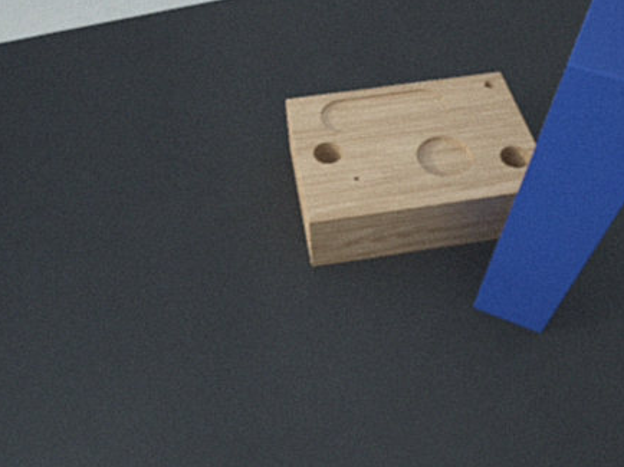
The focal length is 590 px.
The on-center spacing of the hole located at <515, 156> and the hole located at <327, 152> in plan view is 0.14 metres.
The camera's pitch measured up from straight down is 36 deg.
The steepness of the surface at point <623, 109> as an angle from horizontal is 90 deg.
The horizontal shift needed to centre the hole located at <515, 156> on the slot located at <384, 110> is 0.11 metres.
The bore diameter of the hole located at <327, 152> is 0.02 metres.
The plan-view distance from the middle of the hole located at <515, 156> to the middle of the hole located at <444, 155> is 0.05 metres.
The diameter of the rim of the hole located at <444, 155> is 0.04 metres.
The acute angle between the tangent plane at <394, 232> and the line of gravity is 0 deg.
